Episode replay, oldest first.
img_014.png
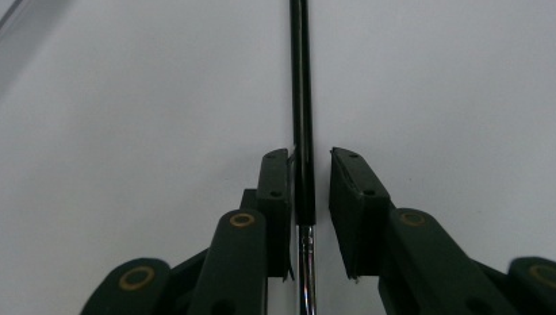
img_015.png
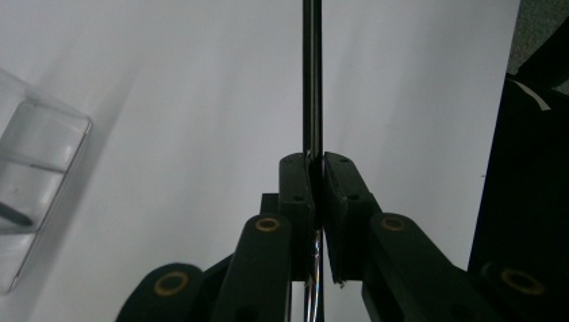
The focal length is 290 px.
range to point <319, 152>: 9.7 cm
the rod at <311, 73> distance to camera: 9.2 cm
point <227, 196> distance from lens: 19.7 cm
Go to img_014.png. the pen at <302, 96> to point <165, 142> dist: 5.6 cm
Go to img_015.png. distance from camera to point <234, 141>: 20.5 cm
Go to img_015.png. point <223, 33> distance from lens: 22.3 cm
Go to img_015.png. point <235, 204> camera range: 19.6 cm
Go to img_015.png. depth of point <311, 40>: 9.1 cm
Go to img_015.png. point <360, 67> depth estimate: 21.6 cm
